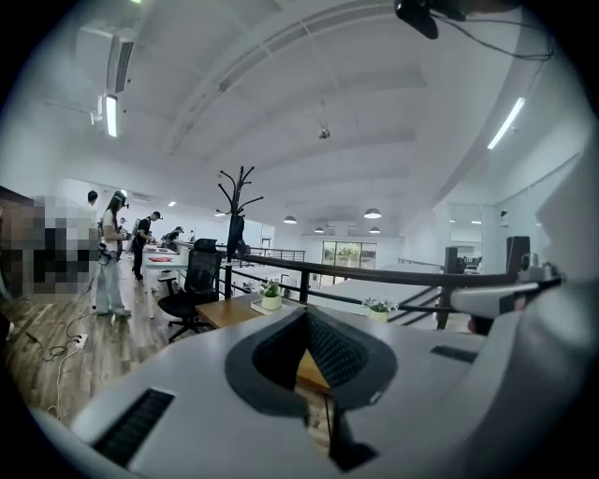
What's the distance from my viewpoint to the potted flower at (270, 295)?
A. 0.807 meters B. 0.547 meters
A
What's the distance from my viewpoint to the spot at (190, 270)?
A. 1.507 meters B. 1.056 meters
A
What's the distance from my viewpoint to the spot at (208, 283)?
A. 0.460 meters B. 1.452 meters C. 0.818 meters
B
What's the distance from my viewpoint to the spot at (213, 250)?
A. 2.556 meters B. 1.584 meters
B
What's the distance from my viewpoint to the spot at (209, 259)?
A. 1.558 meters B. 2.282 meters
A
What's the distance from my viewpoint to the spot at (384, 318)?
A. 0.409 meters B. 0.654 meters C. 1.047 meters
B
